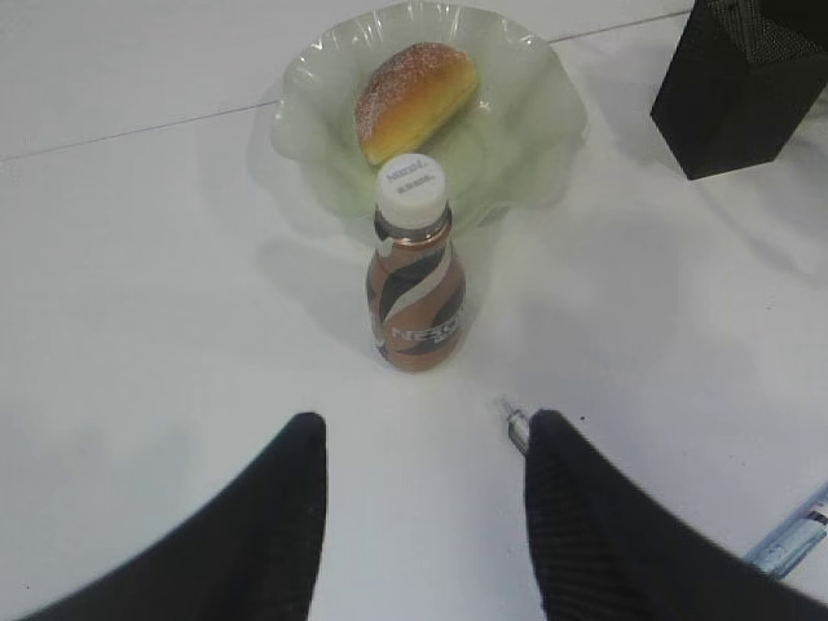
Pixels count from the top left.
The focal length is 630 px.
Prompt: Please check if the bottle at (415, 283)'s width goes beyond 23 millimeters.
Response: yes

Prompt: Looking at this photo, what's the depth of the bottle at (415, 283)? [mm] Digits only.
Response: 321

